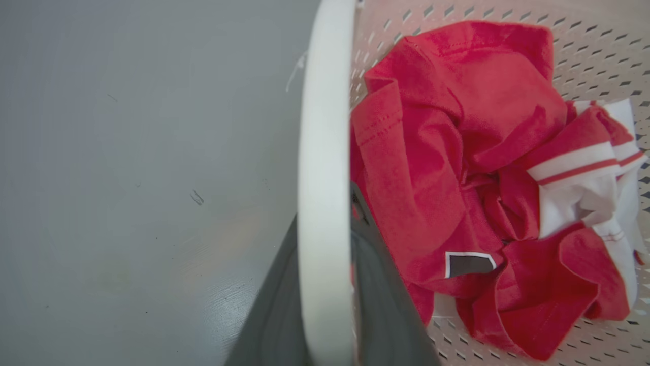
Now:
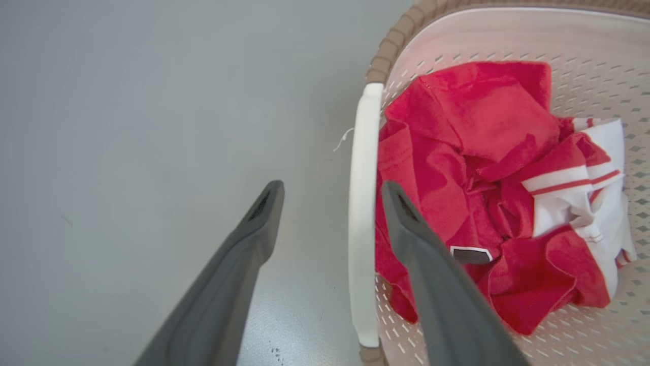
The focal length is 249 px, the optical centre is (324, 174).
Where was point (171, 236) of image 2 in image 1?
[190, 102]
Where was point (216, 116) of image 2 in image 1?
[224, 25]
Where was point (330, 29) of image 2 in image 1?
out of view
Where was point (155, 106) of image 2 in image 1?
[181, 18]
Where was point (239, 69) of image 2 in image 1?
out of view
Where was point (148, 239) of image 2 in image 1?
[173, 104]
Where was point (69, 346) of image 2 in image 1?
[105, 183]
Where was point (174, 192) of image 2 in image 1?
[193, 73]
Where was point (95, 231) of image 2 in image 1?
[134, 99]
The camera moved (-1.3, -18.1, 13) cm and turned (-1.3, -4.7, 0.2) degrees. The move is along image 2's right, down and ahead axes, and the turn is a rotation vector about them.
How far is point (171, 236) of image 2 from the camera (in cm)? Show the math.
Match in image 1: (190, 102)
Lens distortion: small
Without the rotation = (190, 102) rotated by (1.3, 4.7, -0.2) degrees = (214, 99)
Shift in y = 99 − 236 = -137 px
Pixels from centre = 99 − 174 = -75 px
Depth = (focal length × move down − pixels from centre × move ahead) / shift = (249 × (-18.1) − (-75) × 13) / (-137) = (-4506.9 − (-975)) / (-137) = -3531.9 / (-137) = 25.8 cm
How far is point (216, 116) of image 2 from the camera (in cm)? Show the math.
Match in image 1: (224, 25)
Lens distortion: small
Without the rotation = (224, 25) rotated by (1.3, 4.7, -0.2) degrees = (245, 22)
Shift in y = 22 − 116 = -94 px
Pixels from centre = 22 − 174 = -152 px
Depth = (focal length × move down − pixels from centre × move ahead) / shift = (249 × (-18.1) − (-152) × 13) / (-94) = (-4506.9 − (-1976)) / (-94) = -2530.9 / (-94) = 26.9 cm
